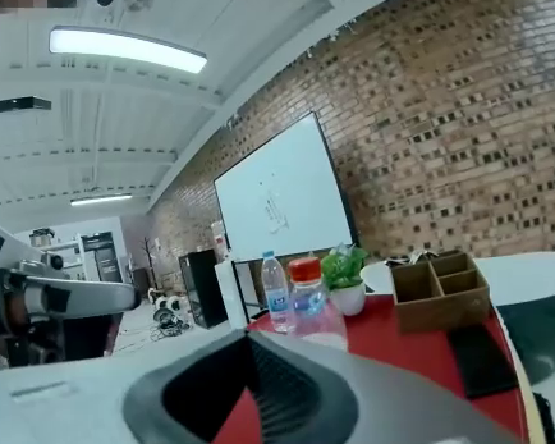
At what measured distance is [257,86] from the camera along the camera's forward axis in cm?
185.1

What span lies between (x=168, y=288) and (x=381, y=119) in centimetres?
447.7

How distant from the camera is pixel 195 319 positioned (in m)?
2.432

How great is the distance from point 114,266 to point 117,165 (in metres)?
2.714

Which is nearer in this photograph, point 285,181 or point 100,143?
point 285,181

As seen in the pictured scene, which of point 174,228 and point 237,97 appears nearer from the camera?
point 237,97

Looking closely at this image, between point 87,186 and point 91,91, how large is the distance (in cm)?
251.2

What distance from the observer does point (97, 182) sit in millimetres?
2848

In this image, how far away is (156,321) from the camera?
2.557 m

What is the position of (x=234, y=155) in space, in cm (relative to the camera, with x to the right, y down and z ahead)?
(-48.7, -78.7, 217.2)

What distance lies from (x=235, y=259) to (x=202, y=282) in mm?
883

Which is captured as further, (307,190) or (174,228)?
(174,228)

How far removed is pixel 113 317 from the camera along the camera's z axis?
4.72 inches

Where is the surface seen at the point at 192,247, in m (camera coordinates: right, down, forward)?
(-1.466, 0.437, 3.104)

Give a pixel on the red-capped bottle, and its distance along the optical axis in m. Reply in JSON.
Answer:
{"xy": [308, 296], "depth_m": 0.187}

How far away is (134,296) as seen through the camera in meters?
0.129

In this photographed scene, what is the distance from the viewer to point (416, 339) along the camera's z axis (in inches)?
12.26

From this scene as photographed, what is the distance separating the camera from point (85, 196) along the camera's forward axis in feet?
9.664
